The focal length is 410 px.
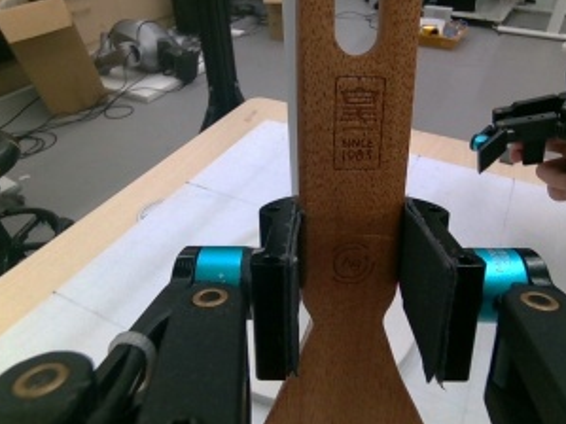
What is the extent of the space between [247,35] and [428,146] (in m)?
2.694

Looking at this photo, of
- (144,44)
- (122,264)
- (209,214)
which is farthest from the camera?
(144,44)

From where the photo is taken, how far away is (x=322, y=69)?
0.283 feet

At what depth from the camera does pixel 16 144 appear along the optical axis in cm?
105.1

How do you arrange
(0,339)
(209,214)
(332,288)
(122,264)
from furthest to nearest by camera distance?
(209,214) > (122,264) > (0,339) > (332,288)

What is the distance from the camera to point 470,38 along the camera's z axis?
2805 millimetres

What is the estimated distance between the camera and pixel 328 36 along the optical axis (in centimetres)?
8.5

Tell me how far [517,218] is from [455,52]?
100.04 inches

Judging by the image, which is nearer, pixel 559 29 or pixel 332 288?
pixel 332 288

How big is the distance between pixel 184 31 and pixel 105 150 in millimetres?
1594

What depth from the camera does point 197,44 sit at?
2384 millimetres

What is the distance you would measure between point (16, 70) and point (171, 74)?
832mm

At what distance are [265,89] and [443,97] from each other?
0.941 m

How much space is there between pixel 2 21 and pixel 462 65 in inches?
91.33

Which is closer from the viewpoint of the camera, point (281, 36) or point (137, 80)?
point (137, 80)

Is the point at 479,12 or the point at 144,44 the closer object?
the point at 144,44

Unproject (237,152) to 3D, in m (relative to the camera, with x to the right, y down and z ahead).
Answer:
(-0.065, -0.086, 0.599)

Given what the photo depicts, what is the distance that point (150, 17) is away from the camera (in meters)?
2.924

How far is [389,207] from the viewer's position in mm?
93

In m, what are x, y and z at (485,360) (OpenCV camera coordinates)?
(0.168, 0.124, 0.329)

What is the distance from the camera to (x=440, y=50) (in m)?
2.638

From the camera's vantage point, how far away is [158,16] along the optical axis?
297.8 centimetres

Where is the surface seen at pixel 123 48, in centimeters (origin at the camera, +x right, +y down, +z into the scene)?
(-85.5, -88.5, 225.8)
